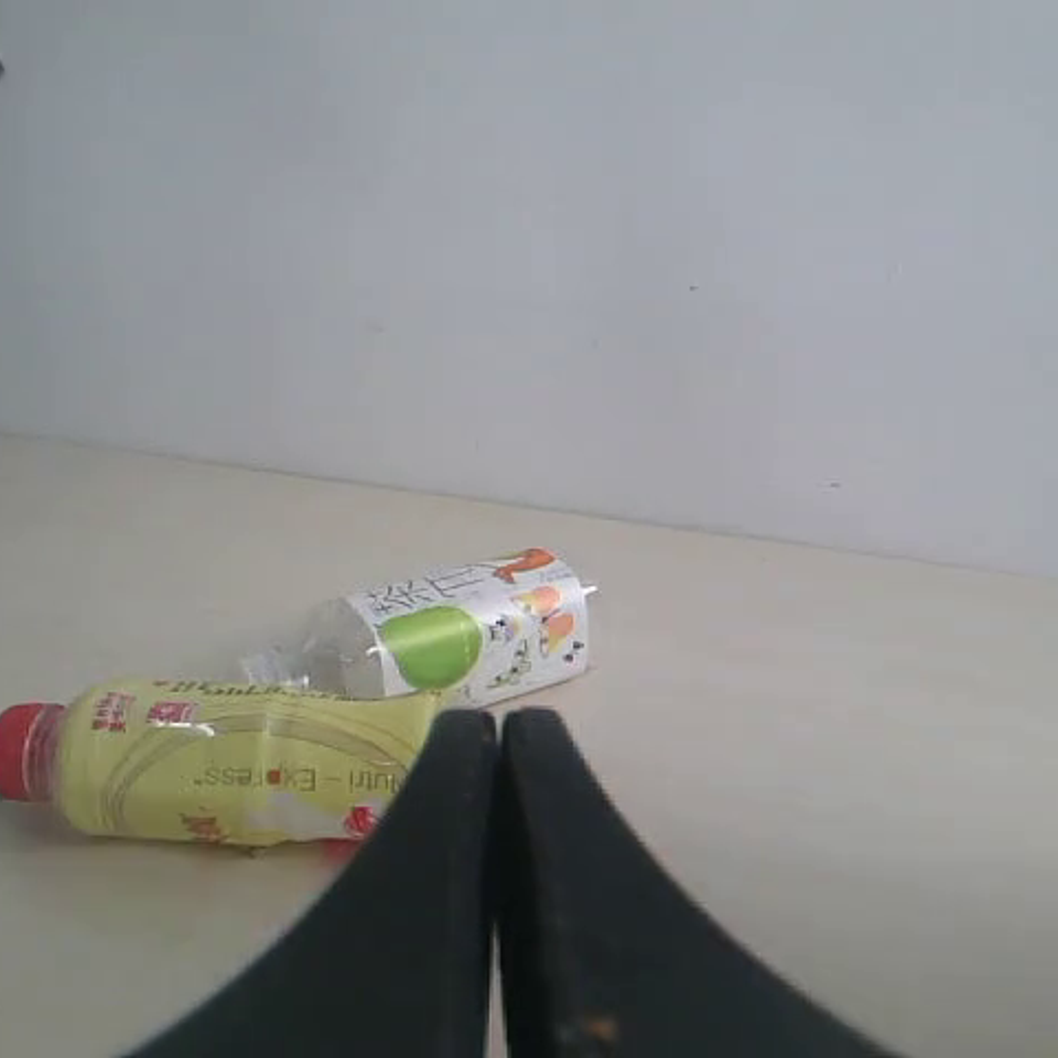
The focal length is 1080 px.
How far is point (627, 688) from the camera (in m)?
0.56
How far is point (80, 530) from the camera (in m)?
0.78
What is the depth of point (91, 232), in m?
0.87
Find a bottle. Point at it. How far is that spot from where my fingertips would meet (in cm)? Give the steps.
Where the fingertips would meet: at (488, 775), depth ≈ 12.0 cm
Bottle: at (150, 759), depth ≈ 43.5 cm
Ahead = object depth − fingertip depth = 43.5 − 12.0 = 31.5 cm
Right of the fingertips ≈ -13.6 cm
Down from the fingertips ≈ 7.7 cm
Straight-line distance = √(ahead² + right² + down²) = √(31.5² + (-13.6)² + 7.7²) = 35.2 cm
